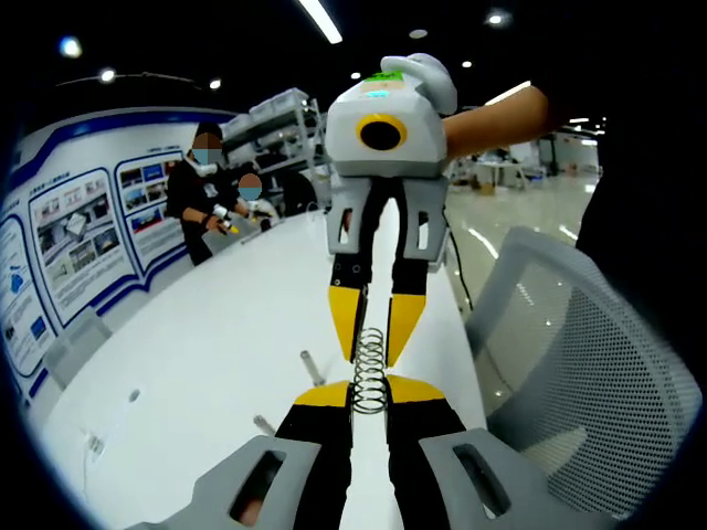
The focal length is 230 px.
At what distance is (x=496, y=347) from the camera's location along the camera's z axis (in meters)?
0.251

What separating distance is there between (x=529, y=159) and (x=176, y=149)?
6.423 m

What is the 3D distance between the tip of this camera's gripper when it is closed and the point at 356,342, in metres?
0.029

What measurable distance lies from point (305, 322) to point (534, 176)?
19.334 ft

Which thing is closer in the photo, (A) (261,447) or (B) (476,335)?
(A) (261,447)

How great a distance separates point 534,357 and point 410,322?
0.593ft

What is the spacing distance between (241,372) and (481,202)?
452.7cm

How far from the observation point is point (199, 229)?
46.40 inches

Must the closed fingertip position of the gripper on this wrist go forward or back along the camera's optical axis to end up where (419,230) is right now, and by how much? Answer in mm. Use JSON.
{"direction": "forward", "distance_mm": 29}

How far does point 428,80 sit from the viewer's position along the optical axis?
9.8 centimetres

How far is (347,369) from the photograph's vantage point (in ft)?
0.976

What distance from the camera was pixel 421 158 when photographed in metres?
0.128

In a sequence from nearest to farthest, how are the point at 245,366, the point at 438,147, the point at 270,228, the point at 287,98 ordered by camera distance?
the point at 438,147 < the point at 245,366 < the point at 270,228 < the point at 287,98

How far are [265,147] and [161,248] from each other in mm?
2360

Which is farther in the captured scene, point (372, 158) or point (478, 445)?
point (372, 158)

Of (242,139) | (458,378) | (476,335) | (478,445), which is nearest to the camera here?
(478,445)

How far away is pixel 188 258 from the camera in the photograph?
6.511 feet

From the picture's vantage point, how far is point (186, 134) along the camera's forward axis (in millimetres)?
1832

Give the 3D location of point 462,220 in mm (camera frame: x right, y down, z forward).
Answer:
(1507, -741, 3182)

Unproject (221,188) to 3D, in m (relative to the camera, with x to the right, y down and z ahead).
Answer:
(-0.921, -0.545, 1.290)

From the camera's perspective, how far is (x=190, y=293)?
27.61 inches

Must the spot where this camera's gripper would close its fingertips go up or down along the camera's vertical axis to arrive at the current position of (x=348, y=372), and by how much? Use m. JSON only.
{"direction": "down", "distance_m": 0.078}

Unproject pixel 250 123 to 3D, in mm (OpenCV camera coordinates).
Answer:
(-1202, -1609, 1982)

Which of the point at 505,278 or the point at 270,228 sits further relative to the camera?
the point at 270,228

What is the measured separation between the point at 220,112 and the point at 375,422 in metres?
3.821

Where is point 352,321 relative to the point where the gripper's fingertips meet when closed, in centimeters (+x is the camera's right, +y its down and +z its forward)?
(-0.8, -2.7, 2.4)

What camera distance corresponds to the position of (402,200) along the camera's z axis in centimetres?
15.5
